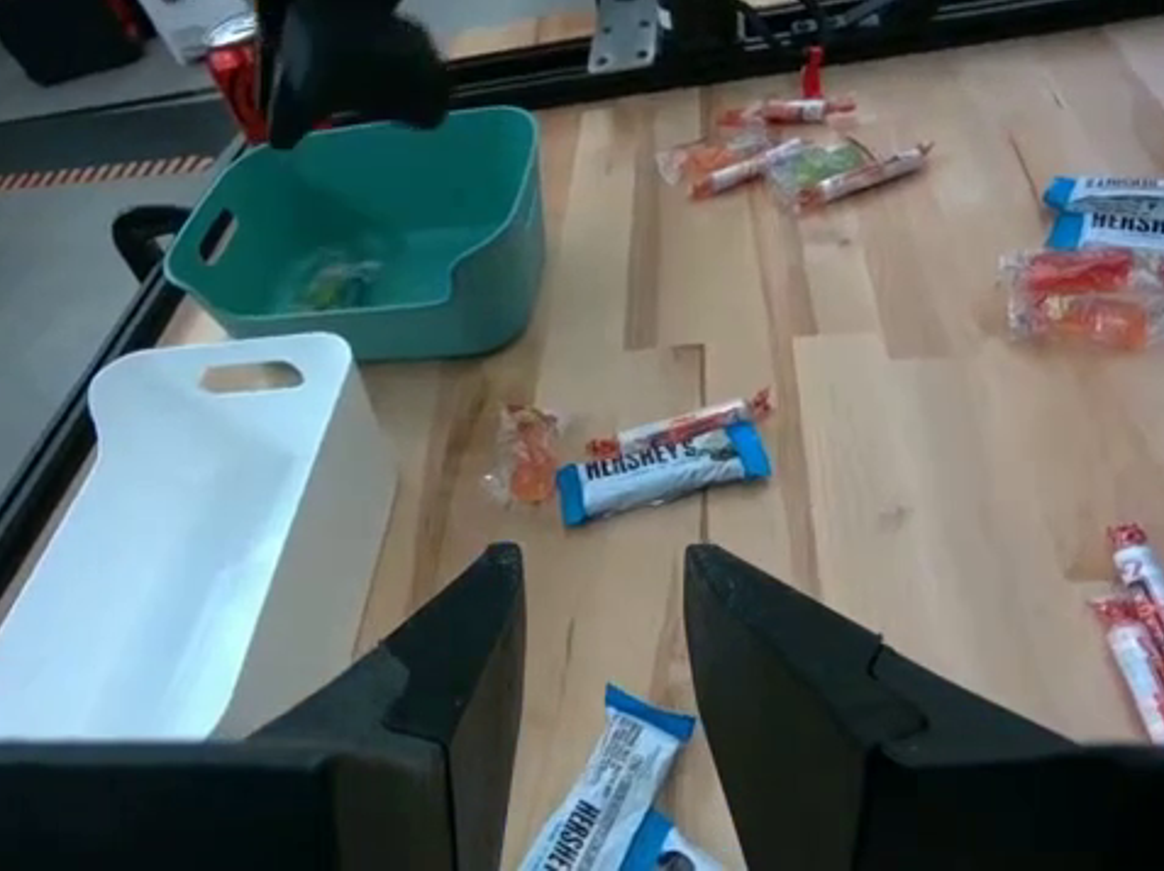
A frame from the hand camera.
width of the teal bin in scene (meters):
0.21
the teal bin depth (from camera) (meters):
0.52
